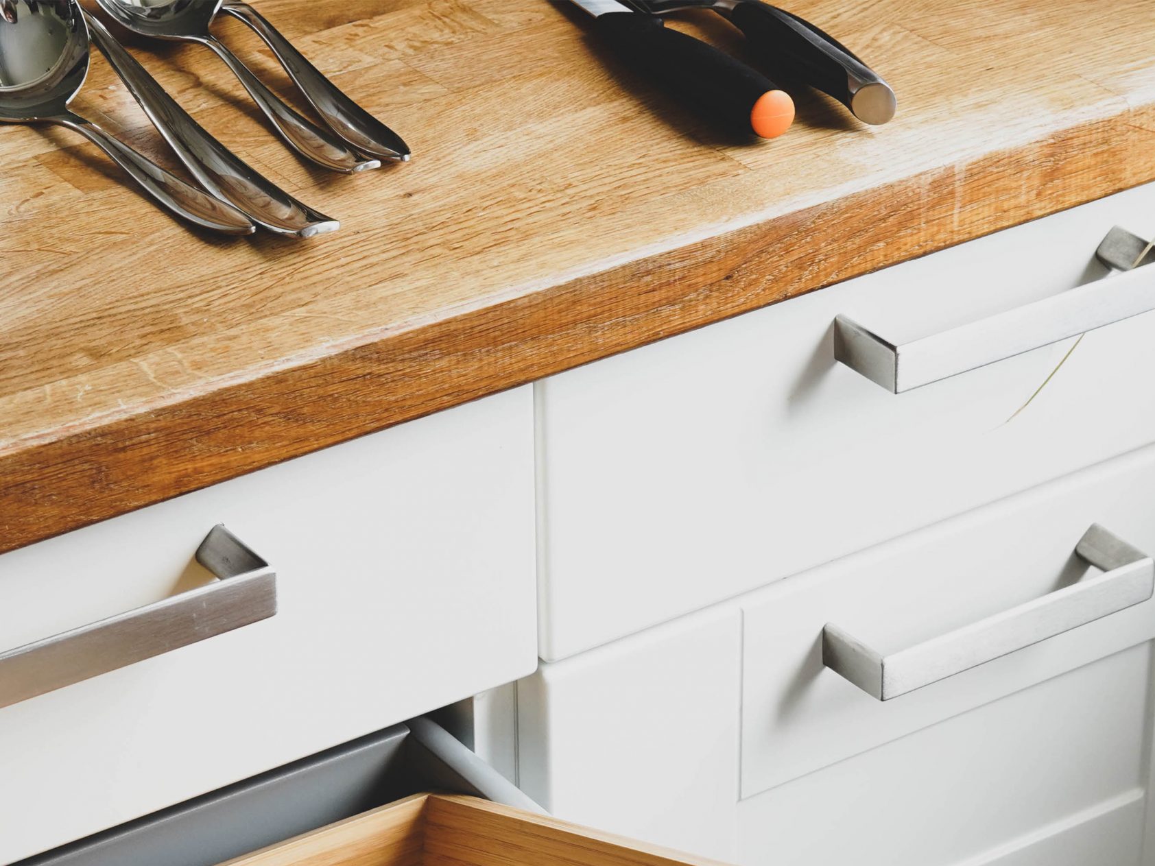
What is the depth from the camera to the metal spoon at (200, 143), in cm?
172.3
